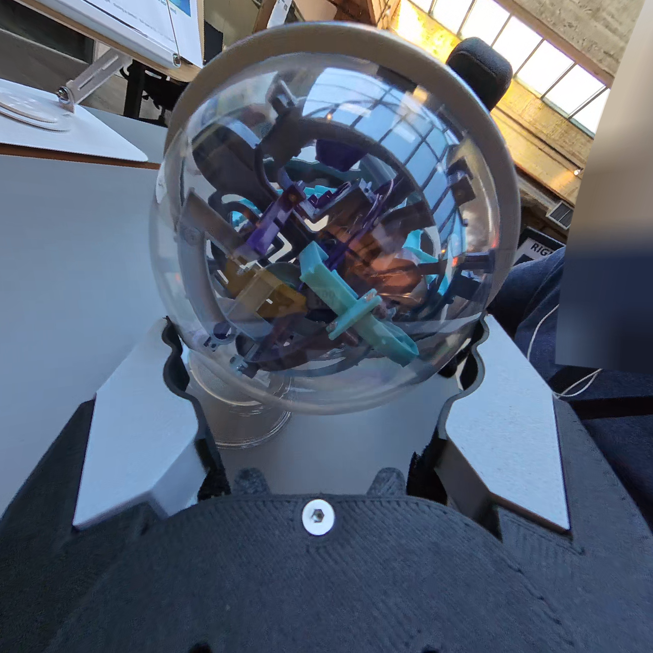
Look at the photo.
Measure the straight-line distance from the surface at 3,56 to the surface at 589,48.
My estimate is 5.634 m.
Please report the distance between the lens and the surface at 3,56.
Close to 2.250 m.
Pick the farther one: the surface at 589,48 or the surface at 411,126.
I'd go with the surface at 589,48.
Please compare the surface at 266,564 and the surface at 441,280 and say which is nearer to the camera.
Closer: the surface at 266,564
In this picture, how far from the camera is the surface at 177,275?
It's 0.099 m away.
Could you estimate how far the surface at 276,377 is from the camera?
It's roughly 0.110 m from the lens.
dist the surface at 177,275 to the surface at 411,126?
~0.093 m
